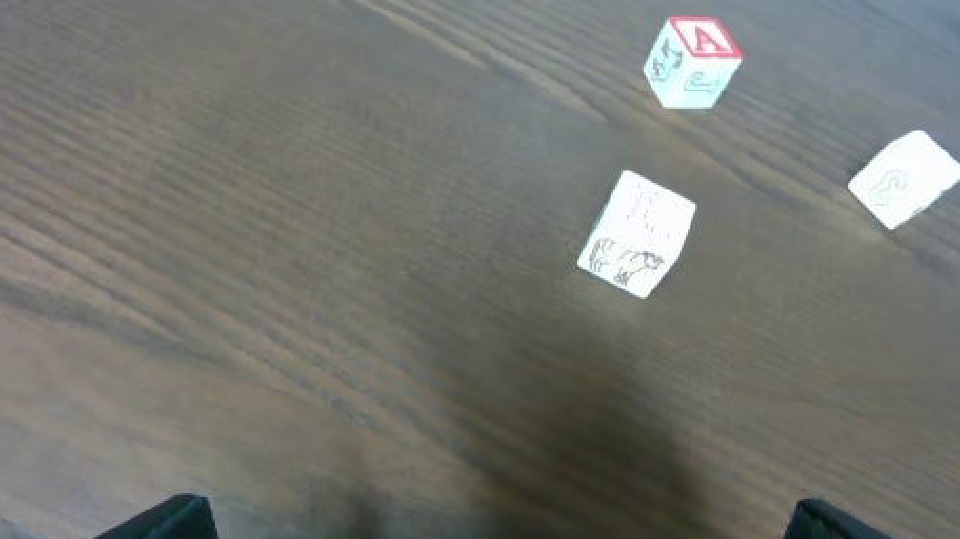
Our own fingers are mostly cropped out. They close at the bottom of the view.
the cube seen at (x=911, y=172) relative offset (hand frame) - 19.1 cm to the right, then 0.7 cm up, then 21.0 cm forward
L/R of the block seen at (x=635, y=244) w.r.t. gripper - right
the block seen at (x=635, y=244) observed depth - 21.9 cm
